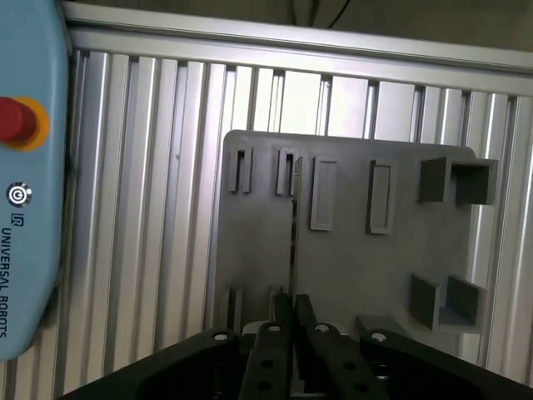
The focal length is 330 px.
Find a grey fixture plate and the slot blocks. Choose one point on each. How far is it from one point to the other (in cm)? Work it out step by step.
Grey fixture plate: pixel (351, 257), depth ≈ 26.7 cm
Slot blocks: pixel (323, 192), depth ≈ 25.8 cm
Difference across the image ≈ 5.8 cm
Depth difference = 26.7 - 25.8 = 0.9 cm
Distance = sqrt(difference across the image^2 + depth difference^2) = sqrt(5.8^2 + 0.9^2) = 5.9 cm
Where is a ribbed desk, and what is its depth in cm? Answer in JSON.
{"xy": [149, 217], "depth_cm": 27.1}
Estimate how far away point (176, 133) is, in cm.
27.2
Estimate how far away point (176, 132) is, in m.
0.272
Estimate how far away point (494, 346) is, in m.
0.280
